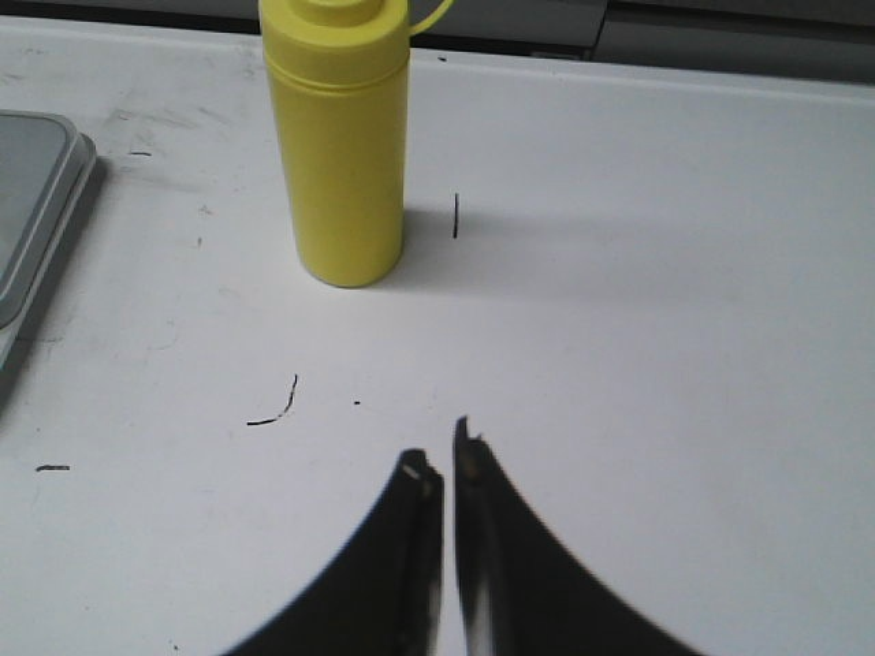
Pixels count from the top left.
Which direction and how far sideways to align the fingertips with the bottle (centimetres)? 4.2 centimeters to the left
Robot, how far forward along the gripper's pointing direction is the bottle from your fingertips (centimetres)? 18.5 centimeters
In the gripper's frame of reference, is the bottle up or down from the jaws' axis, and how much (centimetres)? 7.3 centimeters up
